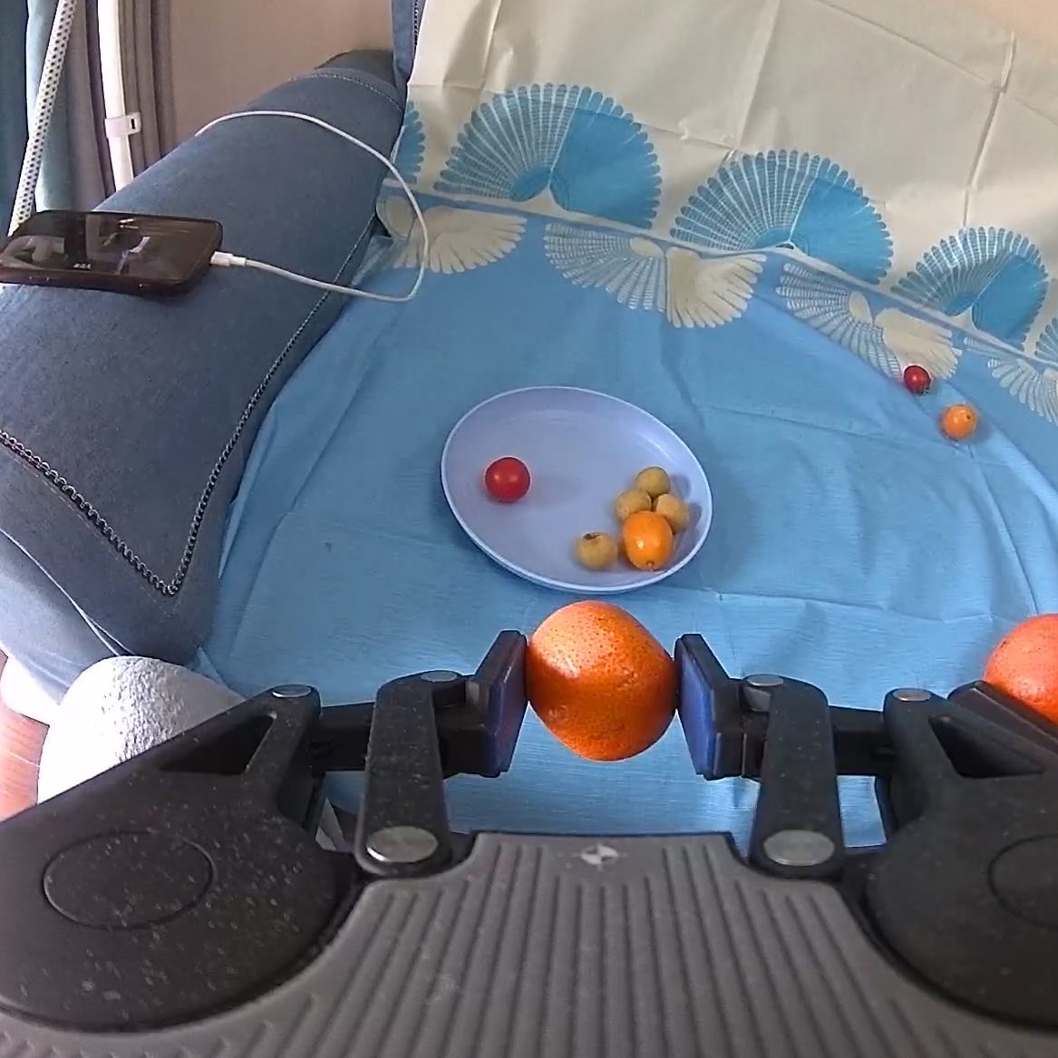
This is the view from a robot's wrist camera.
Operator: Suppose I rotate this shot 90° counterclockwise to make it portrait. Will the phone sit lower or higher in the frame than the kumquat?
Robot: lower
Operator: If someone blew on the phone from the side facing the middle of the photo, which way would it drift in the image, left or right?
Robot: left
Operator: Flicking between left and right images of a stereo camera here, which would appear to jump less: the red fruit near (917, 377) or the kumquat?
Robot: the red fruit
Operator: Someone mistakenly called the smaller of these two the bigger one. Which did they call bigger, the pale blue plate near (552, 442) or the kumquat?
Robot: the kumquat
